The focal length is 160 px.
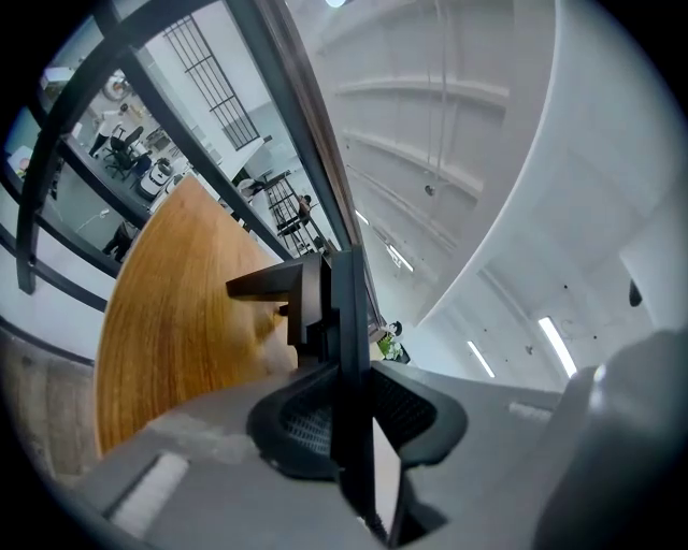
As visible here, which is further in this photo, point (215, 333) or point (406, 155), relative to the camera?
point (406, 155)

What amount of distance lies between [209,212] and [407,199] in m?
3.849

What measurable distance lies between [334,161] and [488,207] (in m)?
1.361

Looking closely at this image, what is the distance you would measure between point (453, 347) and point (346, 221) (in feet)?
18.050

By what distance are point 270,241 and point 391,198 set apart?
12.844 ft

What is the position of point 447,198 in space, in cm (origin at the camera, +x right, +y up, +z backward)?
(170.5, 136.3, -235.3)

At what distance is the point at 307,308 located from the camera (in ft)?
0.361

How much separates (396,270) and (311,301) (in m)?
5.206

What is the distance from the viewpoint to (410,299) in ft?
15.975

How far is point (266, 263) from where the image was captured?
28.2cm

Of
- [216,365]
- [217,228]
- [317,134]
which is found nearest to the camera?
[216,365]

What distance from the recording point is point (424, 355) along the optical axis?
4344 millimetres

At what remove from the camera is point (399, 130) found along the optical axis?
2372 mm

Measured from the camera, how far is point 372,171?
379.5cm

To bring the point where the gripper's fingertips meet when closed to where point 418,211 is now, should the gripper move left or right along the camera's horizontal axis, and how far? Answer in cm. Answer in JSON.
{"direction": "right", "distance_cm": 151.0}

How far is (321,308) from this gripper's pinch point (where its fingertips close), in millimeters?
41

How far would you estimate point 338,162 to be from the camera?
30.7 centimetres

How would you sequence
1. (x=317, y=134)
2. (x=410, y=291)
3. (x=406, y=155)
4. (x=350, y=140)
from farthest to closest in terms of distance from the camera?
(x=410, y=291) > (x=350, y=140) > (x=406, y=155) > (x=317, y=134)

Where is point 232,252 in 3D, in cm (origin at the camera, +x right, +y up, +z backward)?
(-15.5, 3.4, -19.2)

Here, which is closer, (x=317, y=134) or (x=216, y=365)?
(x=216, y=365)

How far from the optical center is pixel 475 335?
368.2 cm

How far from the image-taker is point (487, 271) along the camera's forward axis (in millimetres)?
2609

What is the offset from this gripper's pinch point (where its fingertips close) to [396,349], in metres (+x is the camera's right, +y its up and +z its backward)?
(0.215, -0.277, -0.585)

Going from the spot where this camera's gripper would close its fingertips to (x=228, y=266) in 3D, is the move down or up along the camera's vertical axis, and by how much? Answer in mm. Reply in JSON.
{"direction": "up", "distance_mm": 67}

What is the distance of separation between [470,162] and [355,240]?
247.0 centimetres

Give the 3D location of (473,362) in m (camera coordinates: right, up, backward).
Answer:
(3.862, -2.604, -3.918)

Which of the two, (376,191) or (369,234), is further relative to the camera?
(369,234)
